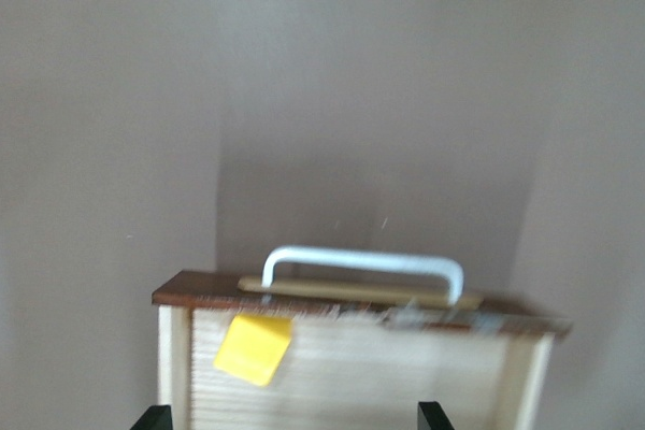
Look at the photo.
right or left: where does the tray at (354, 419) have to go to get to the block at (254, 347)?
left
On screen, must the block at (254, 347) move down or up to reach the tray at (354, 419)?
down
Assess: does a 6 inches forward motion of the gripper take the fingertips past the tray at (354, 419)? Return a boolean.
false
